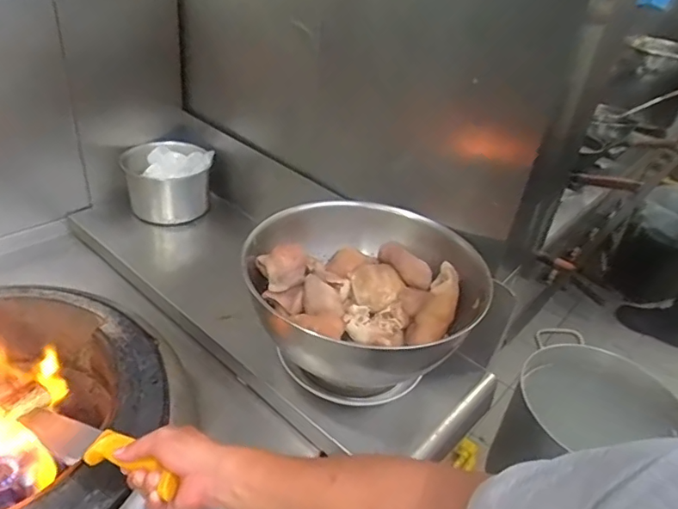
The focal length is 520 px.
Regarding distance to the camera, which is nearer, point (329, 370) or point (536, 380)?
point (329, 370)

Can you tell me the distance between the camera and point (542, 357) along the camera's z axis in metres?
1.147

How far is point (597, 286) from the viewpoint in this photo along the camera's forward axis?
216.2 cm

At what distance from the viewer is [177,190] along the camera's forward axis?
1.186 metres

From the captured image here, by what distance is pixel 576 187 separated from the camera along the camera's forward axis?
56.36 inches

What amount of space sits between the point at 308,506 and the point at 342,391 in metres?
0.329

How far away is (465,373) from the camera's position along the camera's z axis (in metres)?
0.923

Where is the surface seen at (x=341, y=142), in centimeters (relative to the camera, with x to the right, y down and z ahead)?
(0.4, -22.7, 104.5)

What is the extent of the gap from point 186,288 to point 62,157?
1.319 feet

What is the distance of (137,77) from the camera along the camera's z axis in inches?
47.59

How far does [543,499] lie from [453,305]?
0.505m

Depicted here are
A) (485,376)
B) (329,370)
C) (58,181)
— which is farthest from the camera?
(58,181)

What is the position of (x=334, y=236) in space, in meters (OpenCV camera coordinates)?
(-0.009, -0.034, 0.940)

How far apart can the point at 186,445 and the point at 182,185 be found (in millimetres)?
769

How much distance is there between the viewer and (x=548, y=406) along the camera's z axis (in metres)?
1.126

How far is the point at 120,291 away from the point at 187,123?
473 mm

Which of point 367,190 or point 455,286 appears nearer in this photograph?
point 455,286

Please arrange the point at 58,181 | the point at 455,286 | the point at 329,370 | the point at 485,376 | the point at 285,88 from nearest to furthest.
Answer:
1. the point at 329,370
2. the point at 455,286
3. the point at 485,376
4. the point at 285,88
5. the point at 58,181

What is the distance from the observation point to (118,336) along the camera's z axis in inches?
30.82

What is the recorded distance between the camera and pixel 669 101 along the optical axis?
5.494ft

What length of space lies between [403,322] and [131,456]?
0.437 meters

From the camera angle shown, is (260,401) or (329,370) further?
(260,401)

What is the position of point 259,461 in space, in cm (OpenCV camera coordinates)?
(-7.9, 20.6, 51.4)
